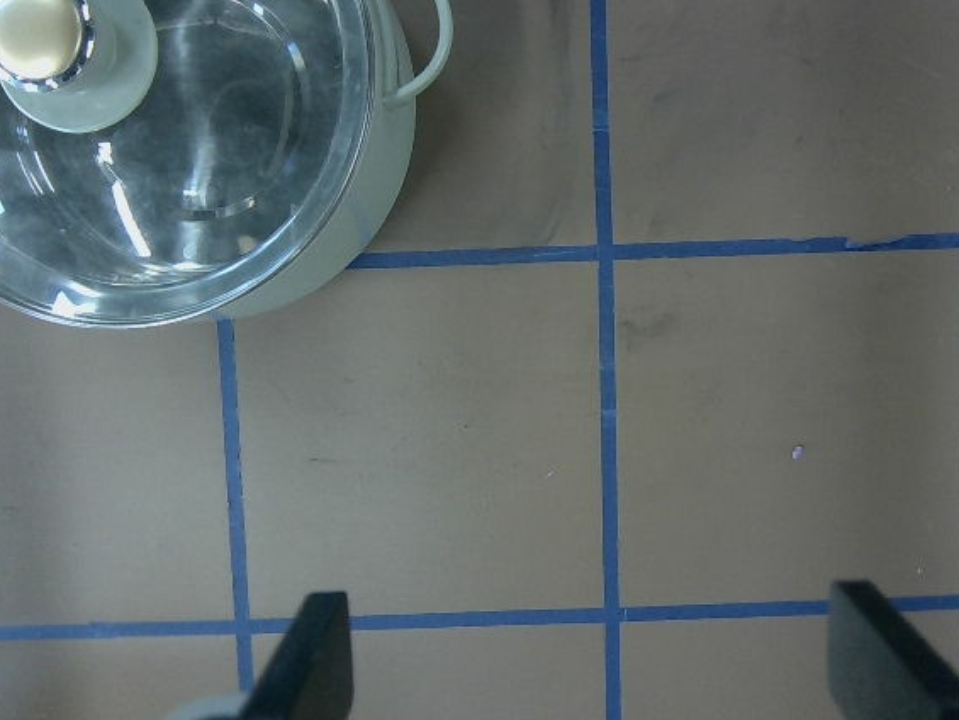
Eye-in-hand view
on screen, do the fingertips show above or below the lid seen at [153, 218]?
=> The fingertips appear below the lid seen at [153, 218] in the image.
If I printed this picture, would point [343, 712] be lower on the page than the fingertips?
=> Yes.
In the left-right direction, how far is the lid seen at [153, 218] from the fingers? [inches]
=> 8.0 in left, approximately.
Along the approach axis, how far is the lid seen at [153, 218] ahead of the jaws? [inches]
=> The lid seen at [153, 218] is 9.9 in ahead.
